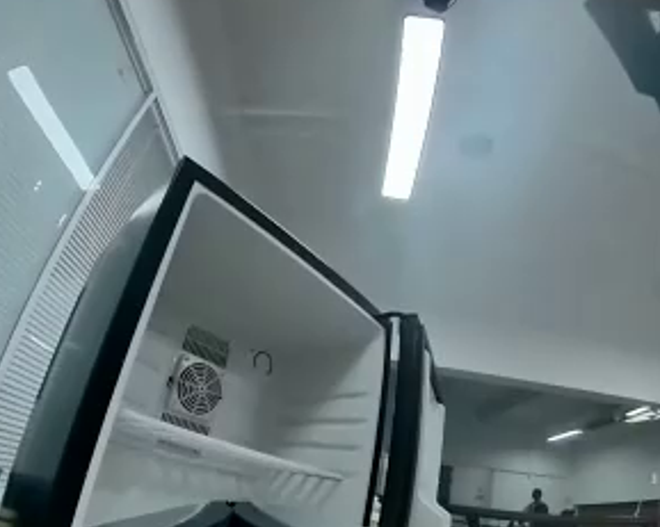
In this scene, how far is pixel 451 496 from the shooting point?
4.193 metres

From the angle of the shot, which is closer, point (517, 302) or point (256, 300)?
point (256, 300)

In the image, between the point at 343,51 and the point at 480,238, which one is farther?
the point at 480,238

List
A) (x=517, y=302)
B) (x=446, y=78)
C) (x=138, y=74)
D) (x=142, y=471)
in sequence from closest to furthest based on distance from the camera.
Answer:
1. (x=142, y=471)
2. (x=138, y=74)
3. (x=446, y=78)
4. (x=517, y=302)

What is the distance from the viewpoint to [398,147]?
2235 mm

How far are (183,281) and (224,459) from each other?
298 mm

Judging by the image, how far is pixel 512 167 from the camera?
8.113ft

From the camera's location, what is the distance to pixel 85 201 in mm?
1031

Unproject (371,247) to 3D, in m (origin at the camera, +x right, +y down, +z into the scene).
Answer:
(0.366, -0.144, 3.199)

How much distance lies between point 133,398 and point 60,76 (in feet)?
3.698

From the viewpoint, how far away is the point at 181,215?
1.040 feet

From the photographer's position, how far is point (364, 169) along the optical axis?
2.748 meters

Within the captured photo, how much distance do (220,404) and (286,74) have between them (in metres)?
2.364

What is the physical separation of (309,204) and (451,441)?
389.5 centimetres

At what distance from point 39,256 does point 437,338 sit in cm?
312.0

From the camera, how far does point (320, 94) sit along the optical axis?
93.82 inches

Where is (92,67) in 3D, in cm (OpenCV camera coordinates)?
(-80.5, -77.7, 103.2)

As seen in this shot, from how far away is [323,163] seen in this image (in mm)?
2734

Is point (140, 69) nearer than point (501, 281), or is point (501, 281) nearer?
point (140, 69)

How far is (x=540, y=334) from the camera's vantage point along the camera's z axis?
3.322 meters

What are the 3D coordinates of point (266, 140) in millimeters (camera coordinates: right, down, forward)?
(-451, -950, 2616)

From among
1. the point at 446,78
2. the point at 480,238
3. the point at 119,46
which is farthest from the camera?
the point at 480,238

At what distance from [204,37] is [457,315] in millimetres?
3116
